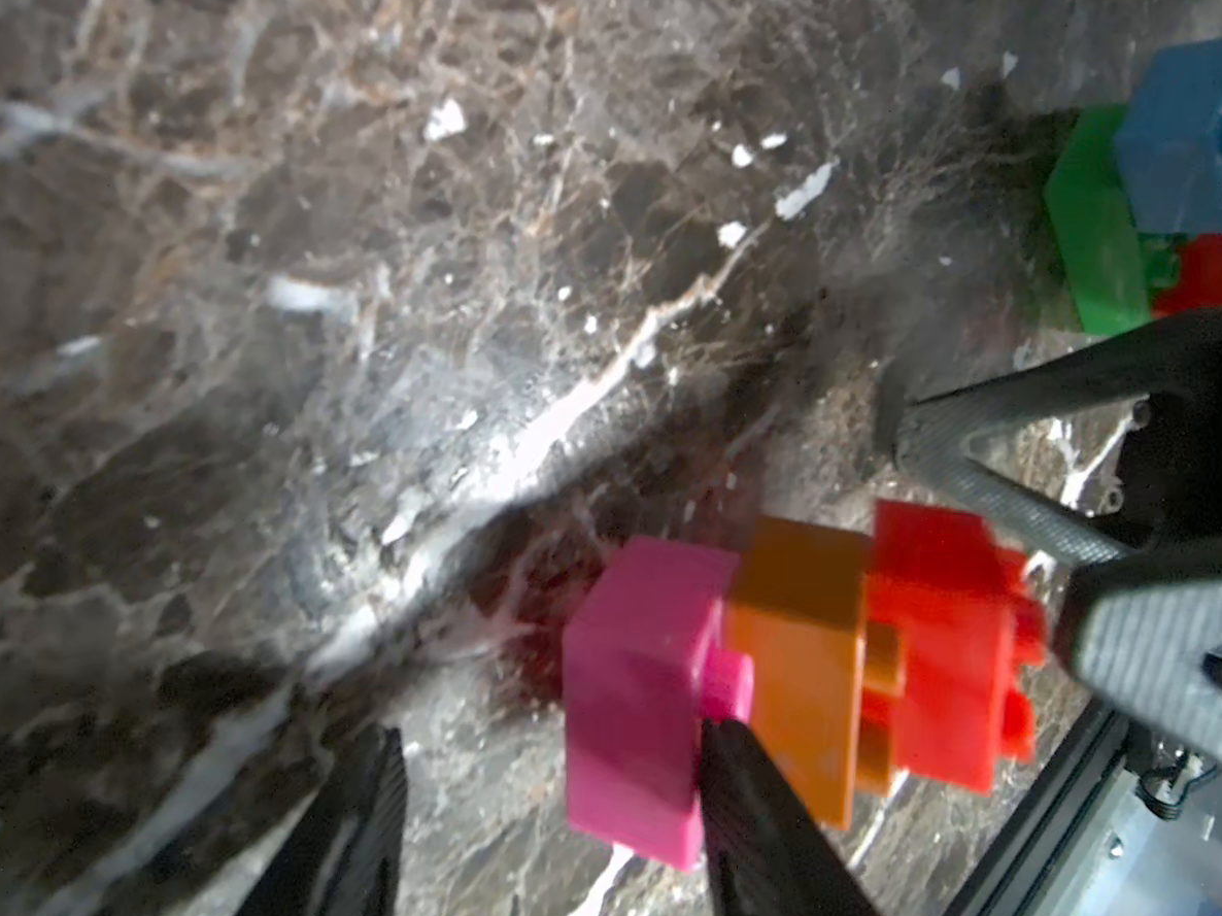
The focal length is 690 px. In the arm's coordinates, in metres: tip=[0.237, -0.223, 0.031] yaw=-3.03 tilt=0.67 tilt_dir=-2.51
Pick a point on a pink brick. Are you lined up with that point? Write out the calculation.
Pink brick: at (626, 699)
Spot straight below the gripper: (473, 682)
Gap right in the picture ≈ 0.010 m
Gap up in the picture ≈ 0.007 m, ignoring height (the point only appears below the landing spot because of the viewpoint)
Picture right, in the arm's axes = (cos(yaw), sin(yaw)) = (cos(-3.03), sin(-3.03)) = (-0.994, -0.111)
Picture up, in the arm's axes = (-sin(yaw), cos(yaw)) = (0.111, -0.994)
Move = gap right × picture right + gap up × picture up = 0.010 × (-0.994, -0.111) + 0.007 × (0.111, -0.994) = (-0.009, -0.008) m
Goal = tip + move = (0.237, -0.223) + (-0.009, -0.008) = (0.228, -0.231) m
Distance to move = √((-0.009)² + (-0.008)²) = 0.012 m
Lined up (within 0.02 m)? 0.012 < 0.02, so yes
